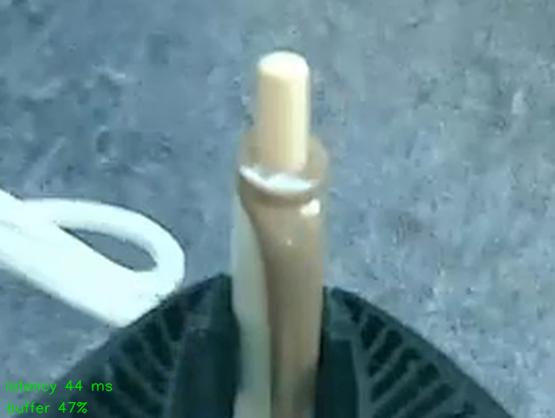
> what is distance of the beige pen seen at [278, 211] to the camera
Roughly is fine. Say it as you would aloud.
one hundred fifteen millimetres
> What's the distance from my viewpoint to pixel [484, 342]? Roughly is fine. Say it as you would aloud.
two hundred thirty-eight millimetres
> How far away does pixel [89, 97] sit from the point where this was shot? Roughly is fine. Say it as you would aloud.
two hundred forty-nine millimetres
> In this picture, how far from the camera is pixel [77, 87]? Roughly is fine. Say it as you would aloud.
two hundred fifty millimetres
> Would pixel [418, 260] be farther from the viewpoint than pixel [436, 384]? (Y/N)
Y
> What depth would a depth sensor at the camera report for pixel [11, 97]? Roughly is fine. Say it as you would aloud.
two hundred forty-nine millimetres
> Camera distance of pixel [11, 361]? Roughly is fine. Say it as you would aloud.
two hundred thirty-nine millimetres
